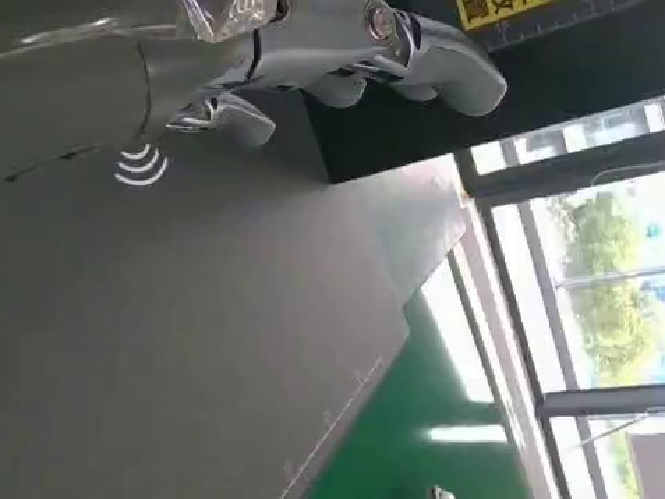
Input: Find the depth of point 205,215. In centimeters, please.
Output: Around 30.8 cm.
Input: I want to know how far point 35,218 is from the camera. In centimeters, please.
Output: Around 21.4 cm.
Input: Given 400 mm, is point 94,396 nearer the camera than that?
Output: Yep.
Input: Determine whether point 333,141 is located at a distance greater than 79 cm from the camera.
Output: Nope.
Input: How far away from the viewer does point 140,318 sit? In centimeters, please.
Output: Around 25.1 cm.
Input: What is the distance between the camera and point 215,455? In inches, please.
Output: Around 10.9 in.
